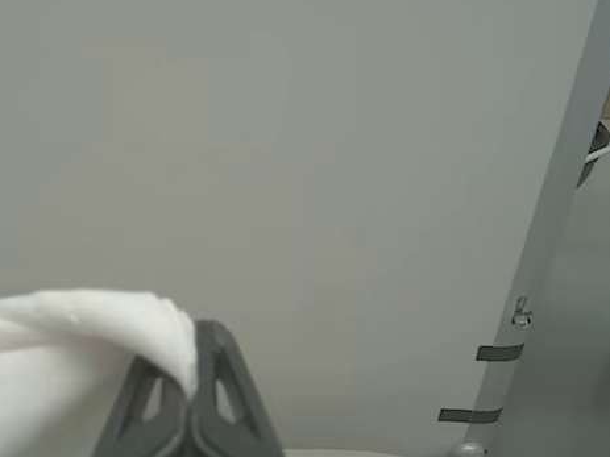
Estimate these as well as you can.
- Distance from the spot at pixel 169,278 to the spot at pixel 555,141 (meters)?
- roughly 0.382 meters
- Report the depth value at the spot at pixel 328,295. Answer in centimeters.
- roughly 69.8 centimeters
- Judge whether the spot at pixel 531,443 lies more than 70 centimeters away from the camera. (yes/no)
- yes
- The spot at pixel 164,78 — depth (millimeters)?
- roughly 574 millimeters
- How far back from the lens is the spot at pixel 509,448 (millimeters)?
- roughly 1192 millimeters
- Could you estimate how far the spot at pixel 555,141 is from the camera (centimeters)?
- roughly 63.2 centimeters
